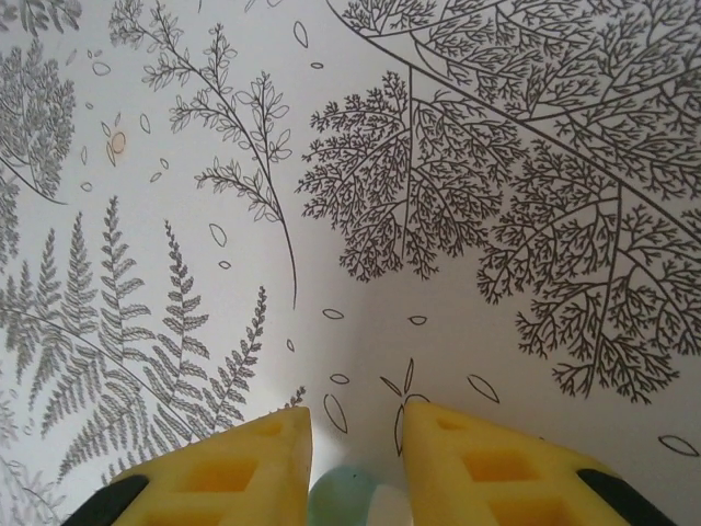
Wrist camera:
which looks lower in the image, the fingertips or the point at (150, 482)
the point at (150, 482)
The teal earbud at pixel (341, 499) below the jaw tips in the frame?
yes
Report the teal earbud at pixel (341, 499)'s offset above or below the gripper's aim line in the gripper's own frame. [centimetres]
2.1 cm down
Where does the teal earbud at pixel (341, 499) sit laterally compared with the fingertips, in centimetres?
0.4 cm left
